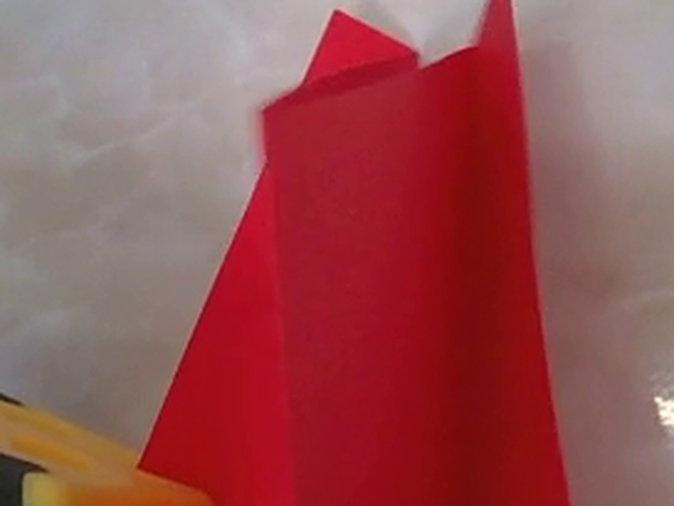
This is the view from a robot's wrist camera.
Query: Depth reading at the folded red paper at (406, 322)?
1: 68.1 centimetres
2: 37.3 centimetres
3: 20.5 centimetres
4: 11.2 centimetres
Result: 4
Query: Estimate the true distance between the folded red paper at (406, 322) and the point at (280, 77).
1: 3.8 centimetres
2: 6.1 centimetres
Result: 2
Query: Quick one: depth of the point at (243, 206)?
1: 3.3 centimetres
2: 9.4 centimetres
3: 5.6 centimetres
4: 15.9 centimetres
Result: 4
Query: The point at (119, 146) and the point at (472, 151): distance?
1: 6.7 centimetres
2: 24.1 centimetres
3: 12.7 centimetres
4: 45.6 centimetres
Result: 1
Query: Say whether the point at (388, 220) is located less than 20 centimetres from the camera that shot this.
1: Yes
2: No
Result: 1
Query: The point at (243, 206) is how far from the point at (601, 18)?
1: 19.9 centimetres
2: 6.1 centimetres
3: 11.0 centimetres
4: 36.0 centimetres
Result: 2
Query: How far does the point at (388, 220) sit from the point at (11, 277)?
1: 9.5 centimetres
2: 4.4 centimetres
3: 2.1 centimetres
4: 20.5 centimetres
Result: 1
